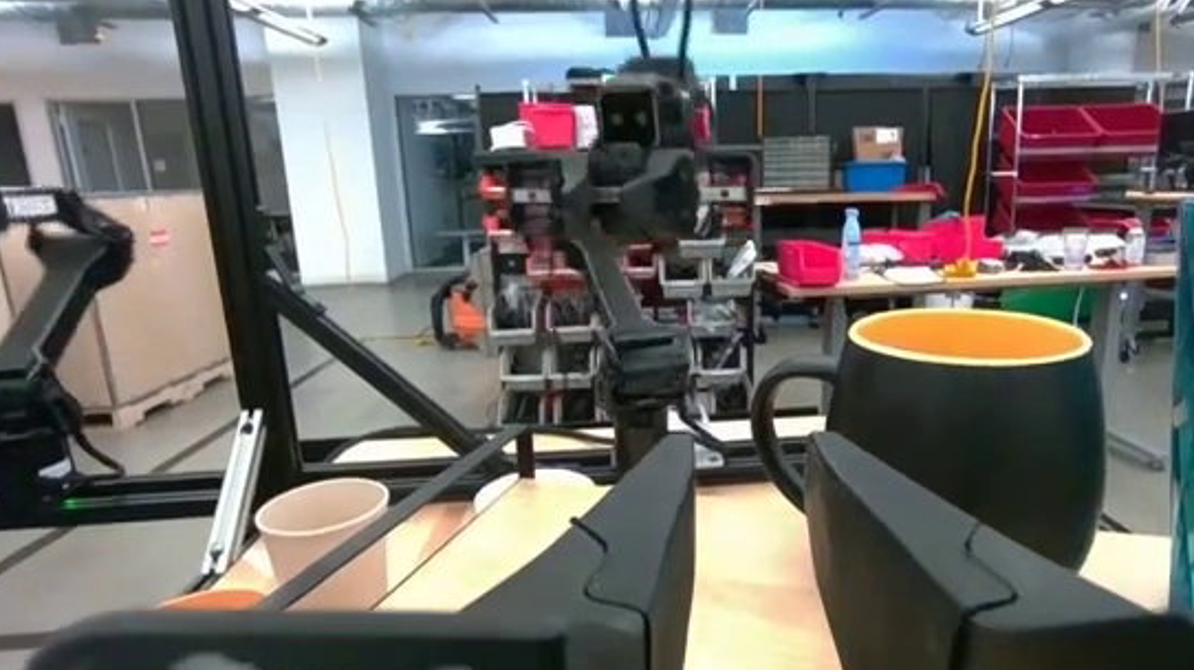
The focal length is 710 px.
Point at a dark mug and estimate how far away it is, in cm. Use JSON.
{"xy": [968, 391], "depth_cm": 22.3}
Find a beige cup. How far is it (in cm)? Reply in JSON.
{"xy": [320, 512], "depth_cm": 48.1}
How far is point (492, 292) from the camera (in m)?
2.329
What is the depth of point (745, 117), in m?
4.514
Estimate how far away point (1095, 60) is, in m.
4.695
